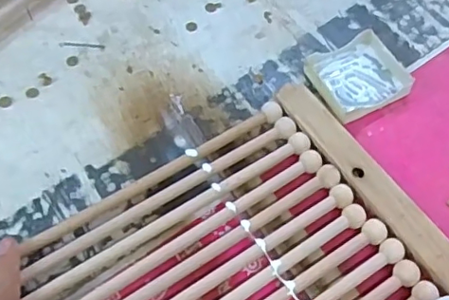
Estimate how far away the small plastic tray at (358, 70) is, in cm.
51.0
